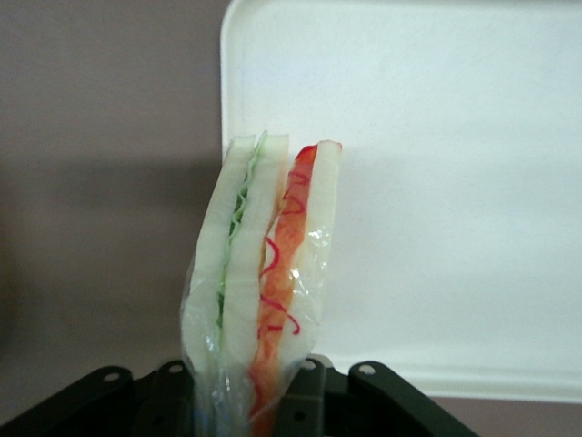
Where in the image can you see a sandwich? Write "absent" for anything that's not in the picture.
<263, 273>
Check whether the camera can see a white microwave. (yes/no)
no
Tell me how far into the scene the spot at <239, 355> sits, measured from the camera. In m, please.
about 0.105m
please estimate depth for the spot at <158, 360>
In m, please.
about 0.278m
